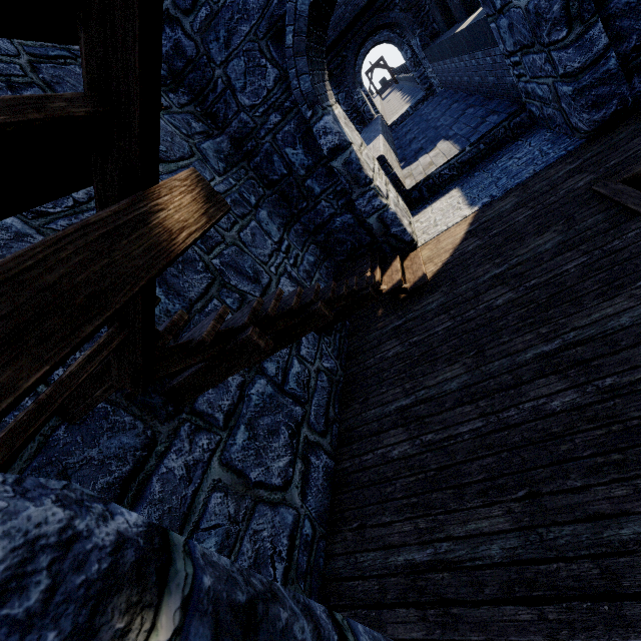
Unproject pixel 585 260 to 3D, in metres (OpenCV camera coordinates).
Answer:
(2.77, -0.62, 3.35)

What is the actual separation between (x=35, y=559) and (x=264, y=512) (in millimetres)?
2530

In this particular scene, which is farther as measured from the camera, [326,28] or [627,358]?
[326,28]

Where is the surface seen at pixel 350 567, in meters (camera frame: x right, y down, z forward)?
(0.26, 2.16, 2.80)

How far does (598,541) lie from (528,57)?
649cm

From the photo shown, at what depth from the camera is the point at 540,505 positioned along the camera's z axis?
7.25 feet

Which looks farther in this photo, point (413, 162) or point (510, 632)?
point (413, 162)

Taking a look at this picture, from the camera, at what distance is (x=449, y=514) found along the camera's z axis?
2557mm

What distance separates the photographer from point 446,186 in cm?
730

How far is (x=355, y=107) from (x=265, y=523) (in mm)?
16989

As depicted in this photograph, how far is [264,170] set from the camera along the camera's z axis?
5.70 m

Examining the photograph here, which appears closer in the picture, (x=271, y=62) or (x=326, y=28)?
(x=271, y=62)

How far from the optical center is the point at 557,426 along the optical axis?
97.3 inches

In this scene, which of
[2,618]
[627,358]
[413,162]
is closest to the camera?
[2,618]

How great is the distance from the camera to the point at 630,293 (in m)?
2.79

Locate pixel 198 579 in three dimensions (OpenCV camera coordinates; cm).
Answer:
(-29, 61, 76)

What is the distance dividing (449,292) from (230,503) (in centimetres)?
371

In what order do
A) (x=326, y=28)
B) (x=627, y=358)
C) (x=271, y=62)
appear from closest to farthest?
1. (x=627, y=358)
2. (x=271, y=62)
3. (x=326, y=28)

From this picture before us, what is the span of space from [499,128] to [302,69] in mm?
4337

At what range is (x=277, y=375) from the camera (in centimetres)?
374

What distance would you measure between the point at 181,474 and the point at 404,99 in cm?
3292

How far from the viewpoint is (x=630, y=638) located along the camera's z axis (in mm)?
1604

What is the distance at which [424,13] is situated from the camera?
12758 mm
